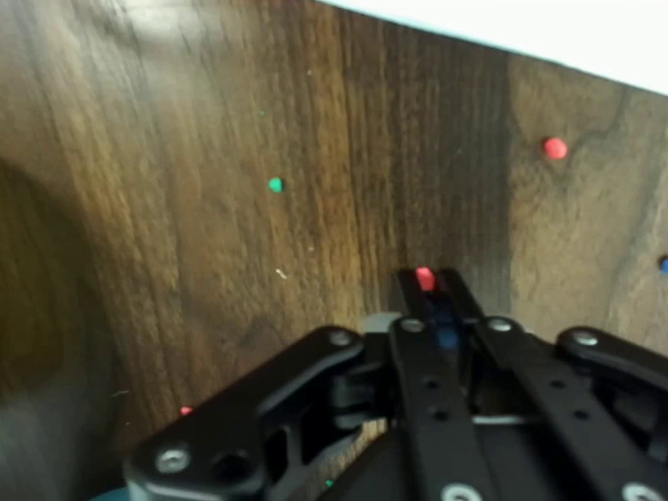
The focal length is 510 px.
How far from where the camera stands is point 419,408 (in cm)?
9.0

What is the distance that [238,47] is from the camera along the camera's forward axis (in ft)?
0.47

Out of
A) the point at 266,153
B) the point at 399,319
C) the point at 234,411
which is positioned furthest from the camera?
the point at 266,153

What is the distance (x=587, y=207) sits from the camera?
160 mm

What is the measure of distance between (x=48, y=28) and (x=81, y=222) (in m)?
0.06

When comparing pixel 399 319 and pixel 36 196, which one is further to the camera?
pixel 36 196

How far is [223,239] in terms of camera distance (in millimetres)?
167

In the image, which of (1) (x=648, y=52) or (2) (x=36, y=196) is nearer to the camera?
(1) (x=648, y=52)

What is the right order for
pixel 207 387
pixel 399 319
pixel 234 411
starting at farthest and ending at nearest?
pixel 207 387 → pixel 399 319 → pixel 234 411

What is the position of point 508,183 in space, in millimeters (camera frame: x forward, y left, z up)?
(157, -54, 21)

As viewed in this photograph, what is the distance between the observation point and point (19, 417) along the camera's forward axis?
0.20 m

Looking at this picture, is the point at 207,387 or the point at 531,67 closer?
the point at 531,67

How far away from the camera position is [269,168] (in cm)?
15.8

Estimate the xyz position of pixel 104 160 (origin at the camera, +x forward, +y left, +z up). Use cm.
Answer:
(15.8, 7.1, 2.8)

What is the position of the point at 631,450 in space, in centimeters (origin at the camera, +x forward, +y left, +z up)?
(7.7, -4.5, -3.0)

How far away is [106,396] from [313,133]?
12.7 centimetres

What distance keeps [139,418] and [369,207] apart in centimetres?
12.2

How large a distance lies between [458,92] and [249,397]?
0.10 meters

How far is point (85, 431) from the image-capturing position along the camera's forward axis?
0.20 metres

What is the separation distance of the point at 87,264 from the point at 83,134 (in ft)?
0.14

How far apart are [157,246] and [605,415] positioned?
0.445 ft

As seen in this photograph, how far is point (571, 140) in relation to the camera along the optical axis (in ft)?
0.50

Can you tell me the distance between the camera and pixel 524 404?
96 mm
